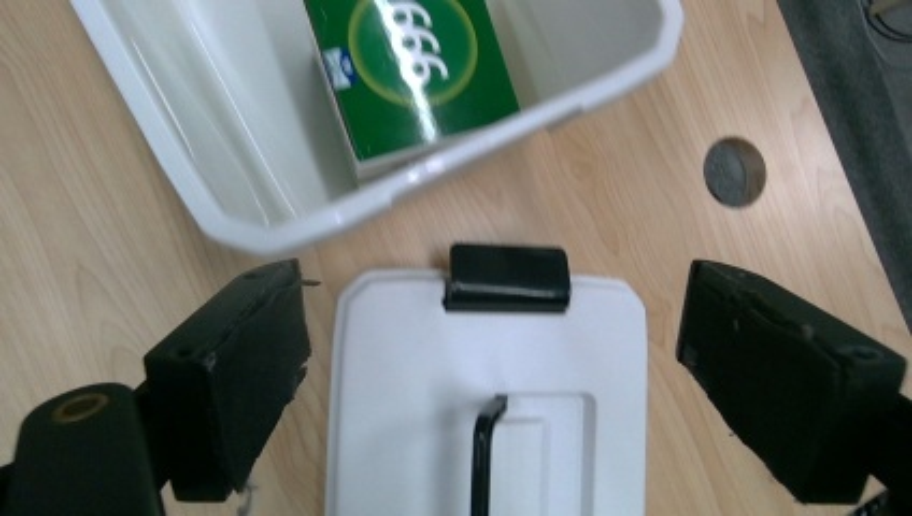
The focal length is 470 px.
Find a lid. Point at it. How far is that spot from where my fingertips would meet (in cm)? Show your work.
Where the fingertips would meet: pixel (491, 293), depth ≈ 11.2 cm
Lid: pixel (485, 388), depth ≈ 25.0 cm
Forward = object depth - fingertip depth = 25.0 - 11.2 = 13.8 cm
Right of the fingertips ≈ 0.8 cm
Down from the fingertips ≈ 6.1 cm
Straight-line distance = √(forward² + right² + down²) = √(13.8² + 0.8² + 6.1²) = 15.1 cm
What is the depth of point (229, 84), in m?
0.26
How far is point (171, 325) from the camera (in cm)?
24.7
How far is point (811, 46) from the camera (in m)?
1.05
